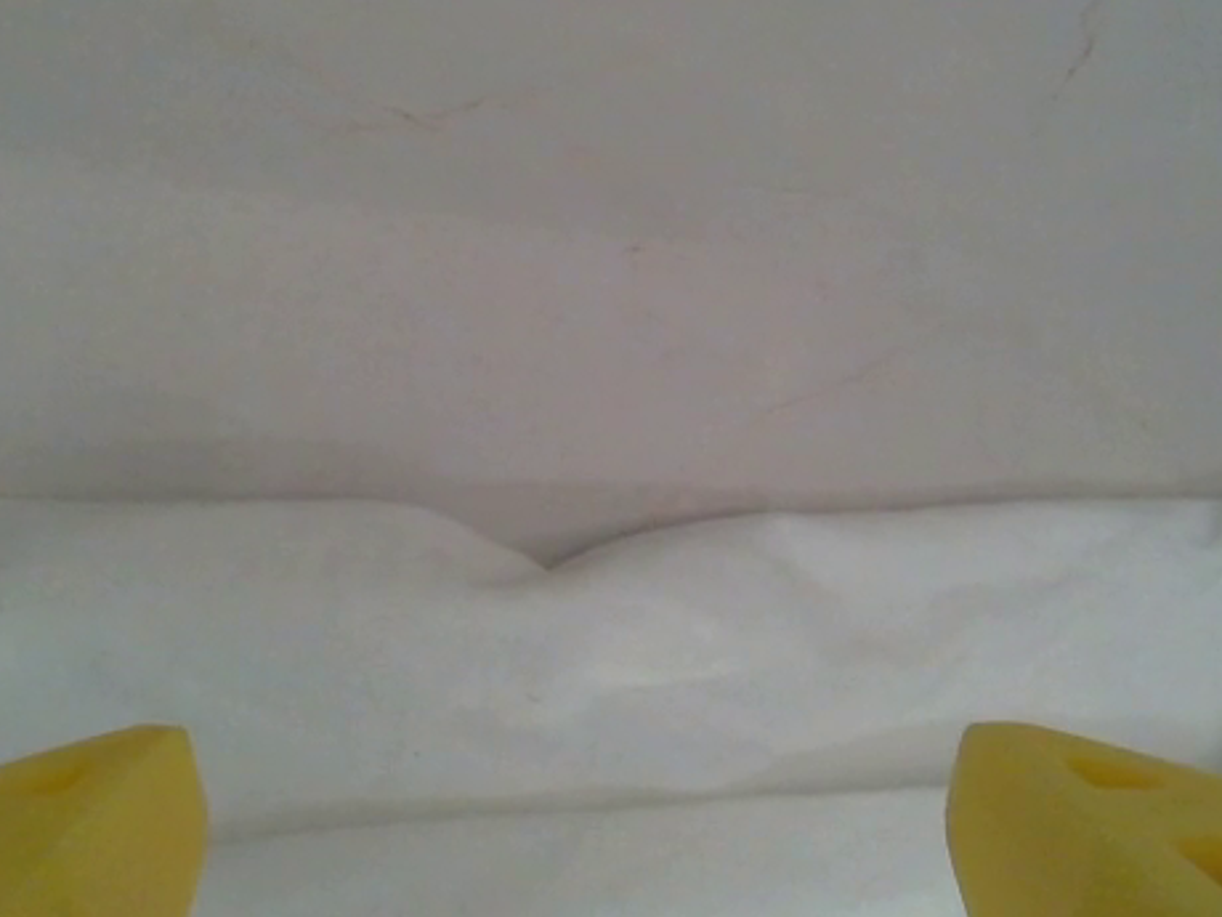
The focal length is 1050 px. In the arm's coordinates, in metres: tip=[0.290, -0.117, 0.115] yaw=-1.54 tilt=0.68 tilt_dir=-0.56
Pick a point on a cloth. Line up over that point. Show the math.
Cloth: at (625, 782)
Spot straight below the gripper: (347, 642)
Error right in the image ~ 0.054 m
Error up in the image ~ -0.031 m
Image right, in the arm's axes = (cos(yaw), sin(yaw)) = (cos(-1.54), sin(-1.54)) = (0.031, -1.000)
Image up, in the arm's axes = (-sin(yaw), cos(yaw)) = (1.000, 0.031)
Move = error right * image right + error up * image up = 0.054 * (0.031, -1.000) + (-0.031) * (1.000, 0.031) = (-0.029, -0.055) m
Goal = tip + move = (0.290, -0.117) + (-0.029, -0.055) = (0.261, -0.172) m
Distance to move = sqrt((-0.029)**2 + (-0.055)**2) = 0.062 m
Already lined up (within 0.02 m)? 0.062 >= 0.02, so no
